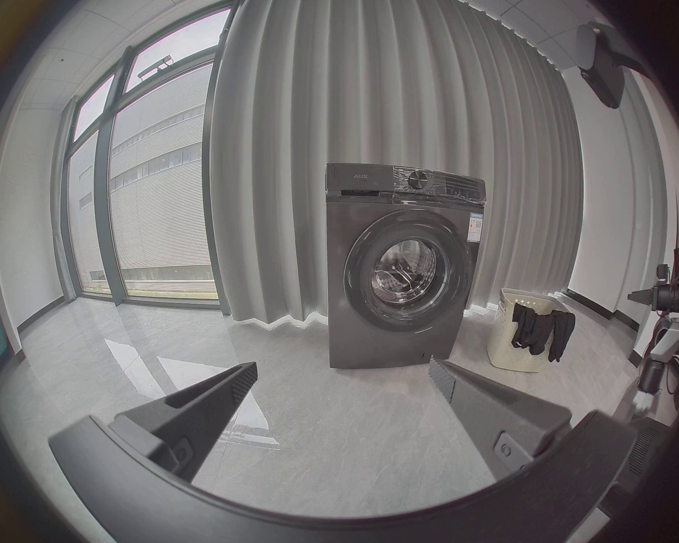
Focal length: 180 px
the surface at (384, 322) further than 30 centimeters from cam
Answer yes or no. Yes.
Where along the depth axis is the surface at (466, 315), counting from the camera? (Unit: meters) 1.19 meters.
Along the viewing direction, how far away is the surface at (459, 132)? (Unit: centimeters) 82 centimeters.
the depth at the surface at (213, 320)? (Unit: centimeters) 114 centimeters.
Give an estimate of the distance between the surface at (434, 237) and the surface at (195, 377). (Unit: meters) 1.19 meters.
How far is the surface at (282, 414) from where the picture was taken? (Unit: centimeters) 57 centimeters.
